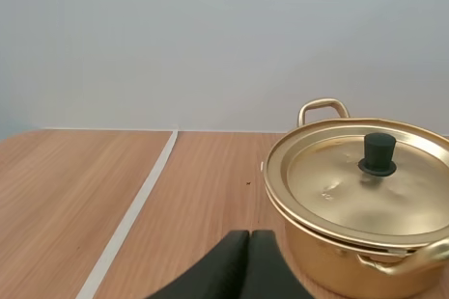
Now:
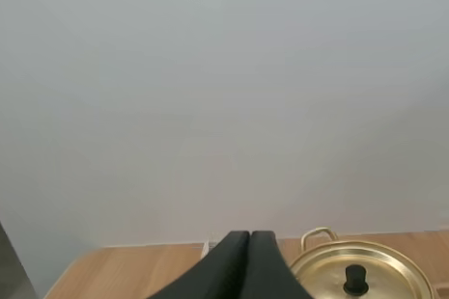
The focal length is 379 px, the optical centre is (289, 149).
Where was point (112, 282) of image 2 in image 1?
[44, 163]
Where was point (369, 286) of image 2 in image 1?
[397, 167]
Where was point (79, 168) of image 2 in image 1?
[1, 7]
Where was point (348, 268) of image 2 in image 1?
[368, 137]
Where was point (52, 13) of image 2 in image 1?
out of view
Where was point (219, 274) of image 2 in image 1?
on the gripper
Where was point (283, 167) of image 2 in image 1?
[281, 29]
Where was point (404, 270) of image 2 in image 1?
[445, 157]
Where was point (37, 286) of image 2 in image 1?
out of view
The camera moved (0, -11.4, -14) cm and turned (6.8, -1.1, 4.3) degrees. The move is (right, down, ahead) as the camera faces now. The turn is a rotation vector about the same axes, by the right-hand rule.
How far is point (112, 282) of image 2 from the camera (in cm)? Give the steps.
Match in image 1: (44, 163)
Lens distortion: small
Without the rotation = (44, 163) rotated by (-6.8, 1.1, -4.3) degrees = (54, 226)
Shift in x = 54 - 112 = -58 px
Pixels from centre = 54 - 289 = -235 px
Depth = (focal length × move right - pixels from centre × move ahead) / shift = (379 × 0 - (-235) × (-14)) / (-58) = (0 - 3290) / (-58) = -3290 / (-58) = 56.7 cm
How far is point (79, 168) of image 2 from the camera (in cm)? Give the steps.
Match in image 1: (1, 7)
Lens distortion: small
Without the rotation = (1, 7) rotated by (-6.8, 1.1, -4.3) degrees = (14, 78)
Shift in y = 78 - 168 = -90 px
Pixels from centre = 78 - 149 = -71 px
Depth = (focal length × move down - pixels from centre × move ahead) / shift = (379 × (-11.4) - (-71) × (-14)) / (-90) = (-4320.6 - 994) / (-90) = -5314.6 / (-90) = 59.1 cm
